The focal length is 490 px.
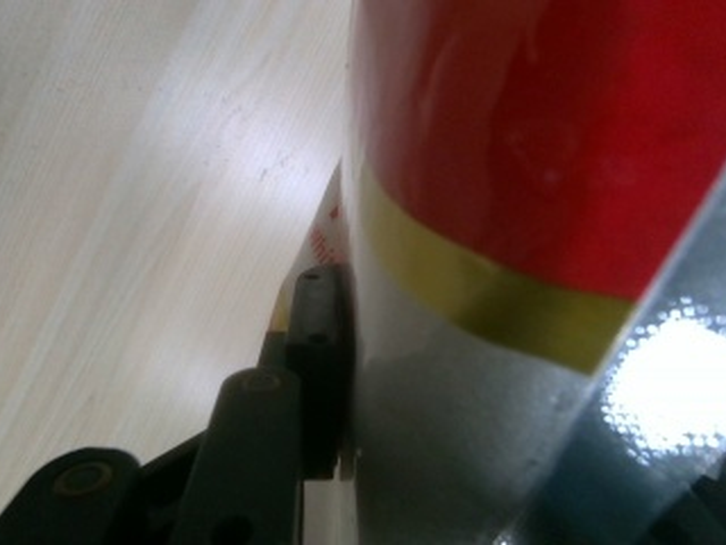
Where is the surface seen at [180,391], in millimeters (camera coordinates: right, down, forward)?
(-157, 102, 414)

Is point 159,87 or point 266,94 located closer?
point 159,87

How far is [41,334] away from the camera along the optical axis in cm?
23.2

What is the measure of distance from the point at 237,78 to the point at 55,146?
0.371 ft

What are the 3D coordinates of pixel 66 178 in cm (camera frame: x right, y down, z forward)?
(-12.5, -4.0, 20.0)

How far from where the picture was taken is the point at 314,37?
1.045ft

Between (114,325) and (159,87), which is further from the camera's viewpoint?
(114,325)

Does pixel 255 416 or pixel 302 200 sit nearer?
pixel 255 416

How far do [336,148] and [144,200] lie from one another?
23.3 cm

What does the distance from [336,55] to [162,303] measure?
21.6 cm

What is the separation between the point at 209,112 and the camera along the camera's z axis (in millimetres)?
263

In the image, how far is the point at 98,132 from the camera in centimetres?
20.3

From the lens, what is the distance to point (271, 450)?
5.9 centimetres

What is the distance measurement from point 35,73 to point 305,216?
30.5 centimetres

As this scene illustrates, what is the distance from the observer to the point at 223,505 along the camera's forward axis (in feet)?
0.164

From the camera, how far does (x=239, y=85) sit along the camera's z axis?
0.899ft

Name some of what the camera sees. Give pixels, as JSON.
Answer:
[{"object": "bag", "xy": [579, 228]}]

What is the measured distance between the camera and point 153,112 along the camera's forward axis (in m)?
0.226
